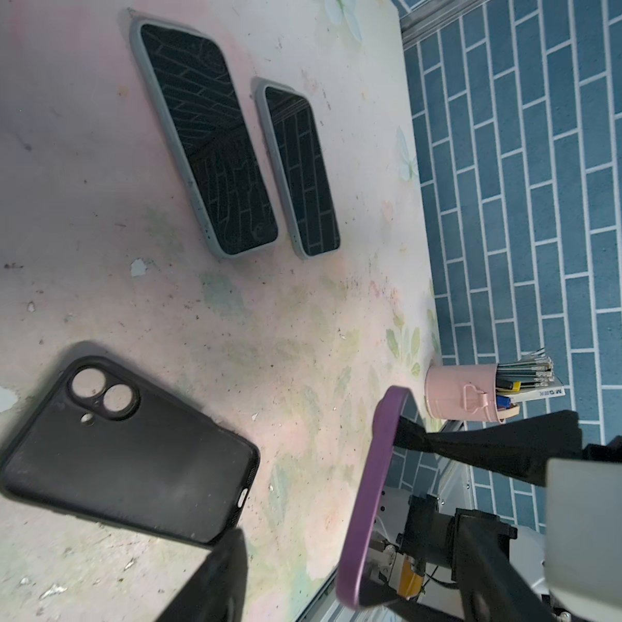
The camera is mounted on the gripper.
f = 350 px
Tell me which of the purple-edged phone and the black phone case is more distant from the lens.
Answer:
It's the black phone case.
